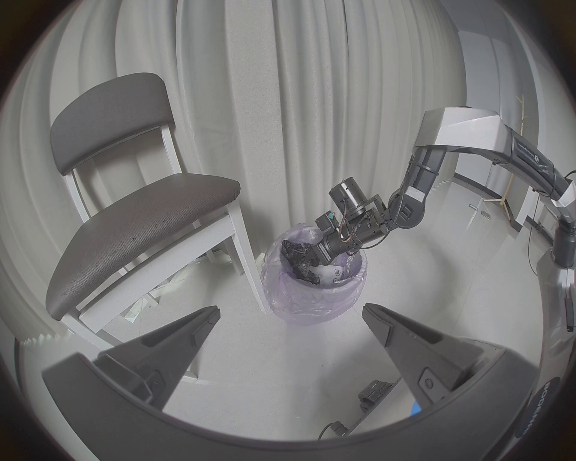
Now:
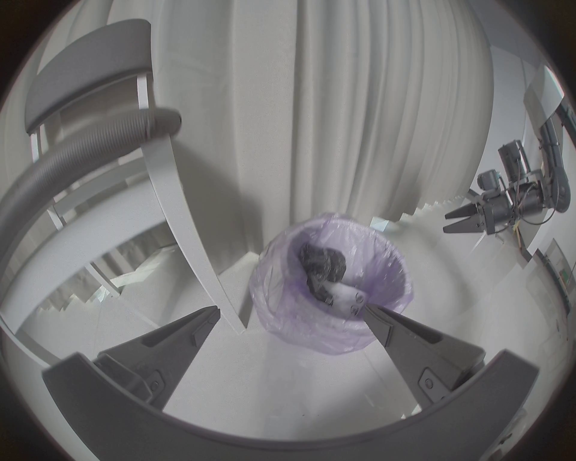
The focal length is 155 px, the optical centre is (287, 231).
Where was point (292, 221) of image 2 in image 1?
[291, 222]
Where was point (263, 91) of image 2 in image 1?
[261, 140]
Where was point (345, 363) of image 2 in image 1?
[346, 322]
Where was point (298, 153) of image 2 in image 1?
[290, 177]
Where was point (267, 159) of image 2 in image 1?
[270, 185]
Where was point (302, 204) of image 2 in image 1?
[297, 212]
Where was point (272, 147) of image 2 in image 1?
[272, 177]
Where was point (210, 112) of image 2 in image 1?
[227, 158]
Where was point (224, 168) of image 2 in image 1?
[240, 195]
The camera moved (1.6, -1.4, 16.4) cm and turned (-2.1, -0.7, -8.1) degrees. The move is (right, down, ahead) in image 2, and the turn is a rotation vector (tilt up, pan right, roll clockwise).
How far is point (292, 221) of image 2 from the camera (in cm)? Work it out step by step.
Match in image 1: (291, 222)
Lens distortion: small
With the camera's turn undone = (291, 222) rotated by (2.1, 0.7, 8.1) degrees = (295, 217)
Parallax in y = 217 - 221 = -4 px, too small to triangulate
Depth ≈ 44.5 cm
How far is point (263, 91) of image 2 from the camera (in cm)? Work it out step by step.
Match in image 1: (261, 140)
Lens distortion: too large to triangulate
Depth ≈ 23.5 cm
